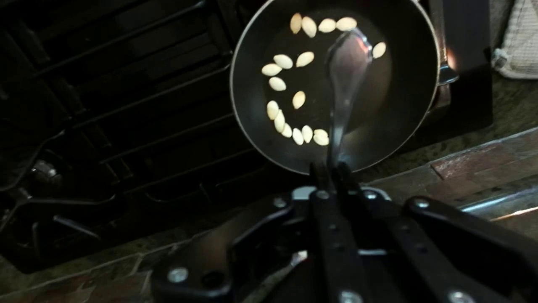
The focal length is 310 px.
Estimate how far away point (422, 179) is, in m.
0.439
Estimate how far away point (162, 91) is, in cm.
33.4
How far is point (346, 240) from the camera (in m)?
0.092
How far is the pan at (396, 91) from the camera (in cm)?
30.1
